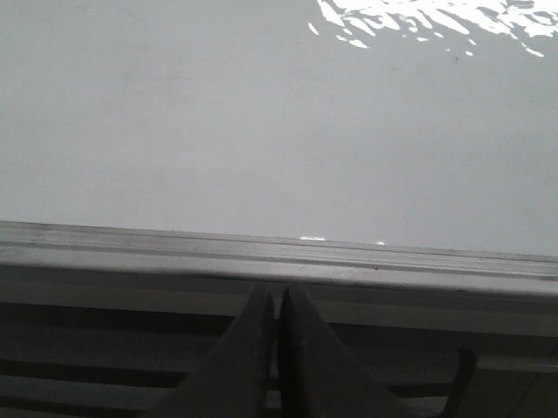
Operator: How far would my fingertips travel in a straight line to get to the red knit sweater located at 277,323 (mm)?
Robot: Not in view.
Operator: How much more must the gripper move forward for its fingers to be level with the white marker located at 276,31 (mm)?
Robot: Not in frame.
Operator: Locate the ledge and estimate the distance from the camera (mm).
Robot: 279,257, 194 mm
